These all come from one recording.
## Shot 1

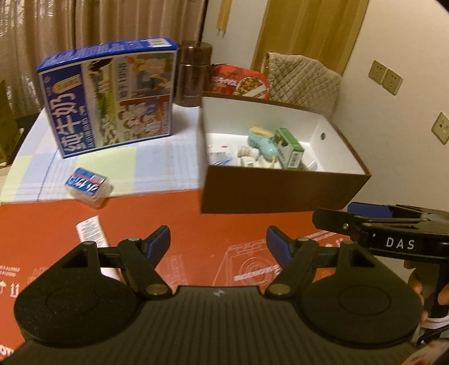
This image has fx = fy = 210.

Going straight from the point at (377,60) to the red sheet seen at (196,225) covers 0.973 metres.
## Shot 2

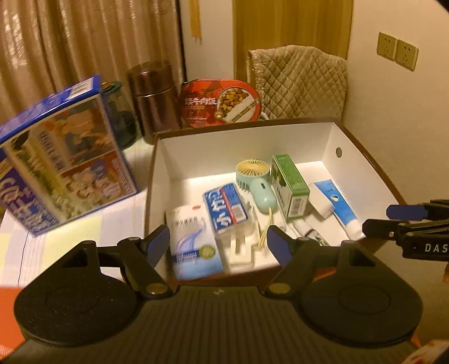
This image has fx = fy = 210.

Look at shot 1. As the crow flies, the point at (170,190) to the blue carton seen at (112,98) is 0.220 metres.
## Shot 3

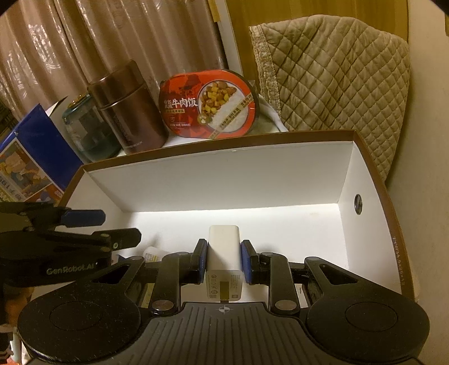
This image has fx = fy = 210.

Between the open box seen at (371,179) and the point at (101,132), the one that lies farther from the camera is the point at (101,132).
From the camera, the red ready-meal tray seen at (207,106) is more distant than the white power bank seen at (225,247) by 0.231 metres.
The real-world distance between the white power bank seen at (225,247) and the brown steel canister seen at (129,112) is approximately 0.344 metres.
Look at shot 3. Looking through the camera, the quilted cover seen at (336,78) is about 0.350 metres away.
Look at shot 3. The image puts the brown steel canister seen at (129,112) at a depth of 0.348 metres.
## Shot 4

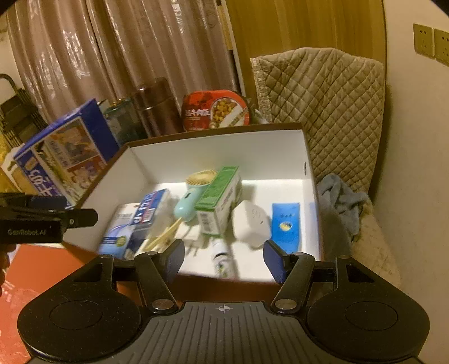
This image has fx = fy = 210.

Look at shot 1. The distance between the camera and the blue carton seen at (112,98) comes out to 0.356 metres.
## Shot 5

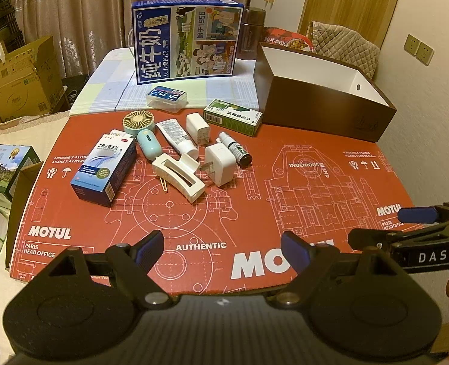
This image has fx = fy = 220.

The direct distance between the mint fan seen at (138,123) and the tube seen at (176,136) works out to 0.078 metres.
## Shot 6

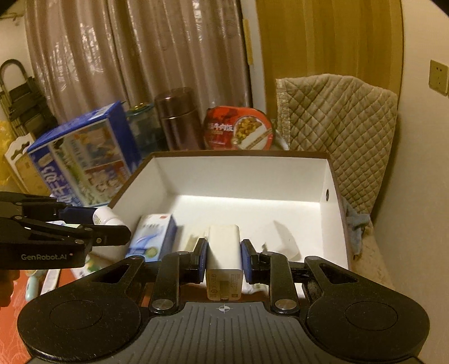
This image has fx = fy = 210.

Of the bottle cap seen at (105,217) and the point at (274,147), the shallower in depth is the bottle cap seen at (105,217).
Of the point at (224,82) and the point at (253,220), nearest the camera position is the point at (253,220).
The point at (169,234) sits 0.358 metres from the camera.
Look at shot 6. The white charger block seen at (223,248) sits 0.123 metres from the camera.
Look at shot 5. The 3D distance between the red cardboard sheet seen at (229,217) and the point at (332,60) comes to 0.579 metres.
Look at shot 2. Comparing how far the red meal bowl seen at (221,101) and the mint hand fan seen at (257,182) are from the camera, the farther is the red meal bowl.
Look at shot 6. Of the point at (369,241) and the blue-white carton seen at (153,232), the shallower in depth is the blue-white carton seen at (153,232).
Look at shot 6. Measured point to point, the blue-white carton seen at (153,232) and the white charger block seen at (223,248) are 0.256 metres apart.
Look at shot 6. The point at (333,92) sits 0.483 metres from the camera.
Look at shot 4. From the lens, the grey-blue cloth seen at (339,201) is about 0.579 metres away.
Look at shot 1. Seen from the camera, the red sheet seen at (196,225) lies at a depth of 0.355 metres.
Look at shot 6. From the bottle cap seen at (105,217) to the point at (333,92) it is 0.603 metres.
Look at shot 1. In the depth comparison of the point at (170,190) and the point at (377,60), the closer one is the point at (170,190).
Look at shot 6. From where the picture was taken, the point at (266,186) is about 0.397 metres away.
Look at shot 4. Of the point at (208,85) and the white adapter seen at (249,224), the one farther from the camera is the point at (208,85).
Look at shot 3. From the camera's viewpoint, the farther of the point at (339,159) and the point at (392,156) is the point at (392,156).
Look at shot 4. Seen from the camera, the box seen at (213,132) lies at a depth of 0.339 metres.
